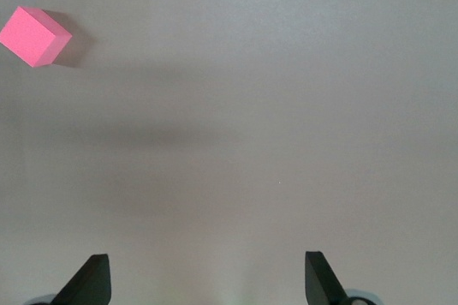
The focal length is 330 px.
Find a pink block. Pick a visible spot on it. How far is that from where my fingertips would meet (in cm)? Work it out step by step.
Where the fingertips would meet: pixel (207, 258), depth ≈ 16.4 cm
Pink block: pixel (32, 35), depth ≈ 46.6 cm
Ahead = object depth − fingertip depth = 46.6 − 16.4 = 30.2 cm
Right of the fingertips ≈ -26.8 cm
Down from the fingertips ≈ -20.4 cm
Total distance = √(ahead² + right² + down²) = √(30.2² + (-26.8)² + (-20.4)²) = 45.2 cm
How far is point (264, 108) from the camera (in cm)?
57.8
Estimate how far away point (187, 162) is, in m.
0.600
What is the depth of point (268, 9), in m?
0.530
